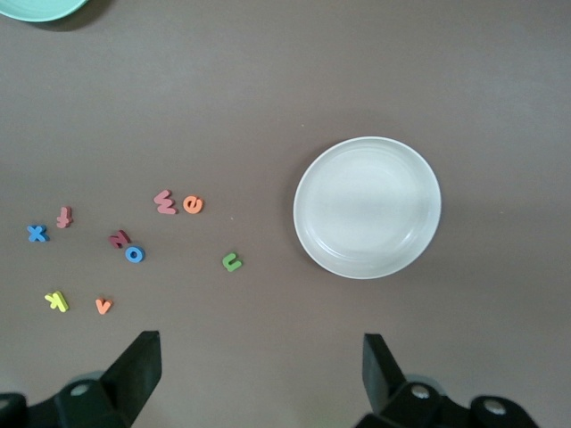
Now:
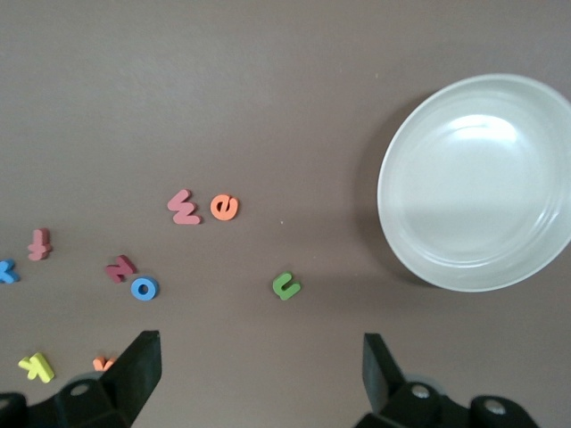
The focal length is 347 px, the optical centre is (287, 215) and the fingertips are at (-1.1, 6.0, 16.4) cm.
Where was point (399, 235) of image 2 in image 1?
[310, 235]
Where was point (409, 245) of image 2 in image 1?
[316, 242]
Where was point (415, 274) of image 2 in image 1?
[318, 263]
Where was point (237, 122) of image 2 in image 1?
[205, 148]
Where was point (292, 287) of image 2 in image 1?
[235, 263]
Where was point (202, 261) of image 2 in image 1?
[175, 239]
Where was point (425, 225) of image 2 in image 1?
[329, 230]
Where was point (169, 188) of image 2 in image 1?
[155, 188]
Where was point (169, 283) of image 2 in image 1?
[152, 252]
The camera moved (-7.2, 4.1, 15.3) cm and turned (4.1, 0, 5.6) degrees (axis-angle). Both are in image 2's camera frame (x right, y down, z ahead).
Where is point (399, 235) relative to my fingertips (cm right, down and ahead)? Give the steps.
In image 1: (310, 235)
Lens distortion: small
Without the rotation = (310, 235) rotated by (-4.1, 0, -5.6) degrees = (313, 258)
Parallax in x = 313 - 399 = -86 px
Pixels from centre = 313 - 287 = 26 px
Depth = (focal length * move right - pixels from centre * move ahead) / parallax = (347 * (-7.2) - 26 * 15.3) / (-86) = (-2498.4 - 397.8) / (-86) = -2896.2 / (-86) = 33.7 cm
Right of the camera = (x - centre x) * depth / focal length = (399 - 287) * 33.7 / 347 = 10.9 cm
Down from the camera = (y - centre y) * depth / focal length = (235 - 215) * 33.7 / 347 = 1.9 cm
From the fingertips = (right, down, depth) - fingertips = (10.9, 1.9, 33.7) - (-1.1, 6.0, 16.4) = (12.0, -4.1, 17.3) cm
Would closing now pinch that exact spot? no
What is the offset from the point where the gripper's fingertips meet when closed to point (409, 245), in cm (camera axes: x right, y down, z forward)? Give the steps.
In image 1: (316, 242)
Lens distortion: small
Without the rotation = (316, 242) rotated by (-4.1, 0, -5.6) degrees = (320, 264)
Parallax in x = 320 - 409 = -89 px
Pixels from centre = 320 - 287 = 33 px
Depth = (focal length * move right - pixels from centre * move ahead) / parallax = (347 * (-7.2) - 33 * 15.3) / (-89) = (-2498.4 - 504.9) / (-89) = -3003.3 / (-89) = 33.7 cm
Right of the camera = (x - centre x) * depth / focal length = (409 - 287) * 33.7 / 347 = 11.8 cm
Down from the camera = (y - centre y) * depth / focal length = (245 - 215) * 33.7 / 347 = 2.9 cm
From the fingertips = (right, down, depth) - fingertips = (11.8, 2.9, 33.7) - (-1.1, 6.0, 16.4) = (12.9, -3.1, 17.3) cm
Would closing now pinch that exact spot? no
